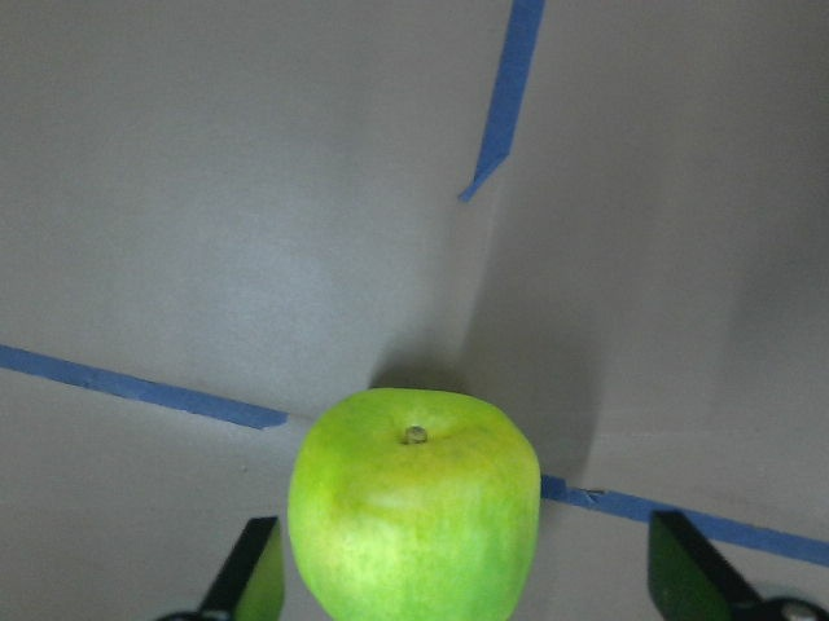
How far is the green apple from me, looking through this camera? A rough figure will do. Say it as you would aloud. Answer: Sixteen centimetres
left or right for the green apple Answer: Left
